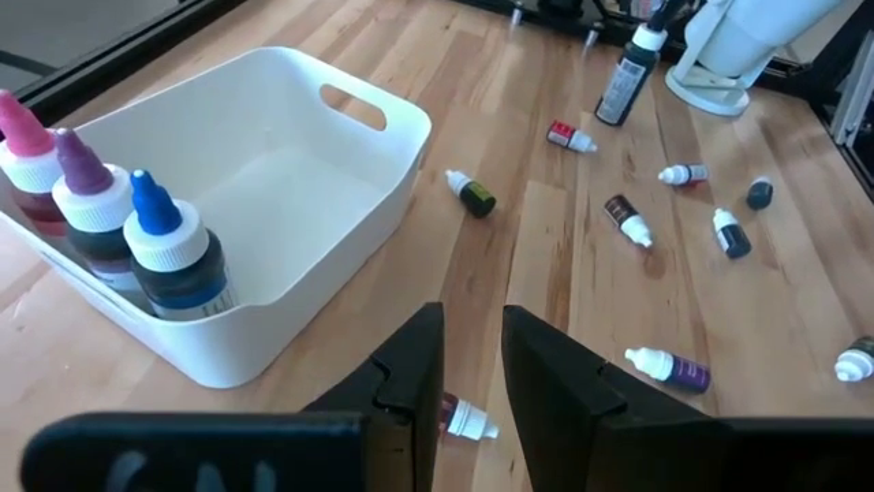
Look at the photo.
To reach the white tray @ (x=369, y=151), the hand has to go left.
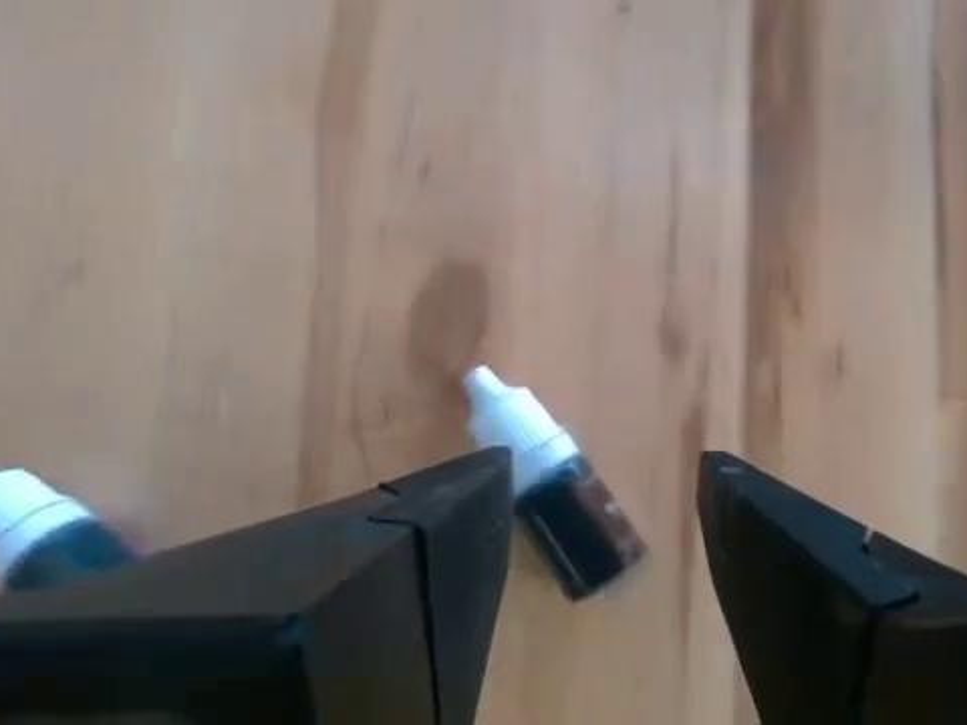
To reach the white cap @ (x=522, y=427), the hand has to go left.
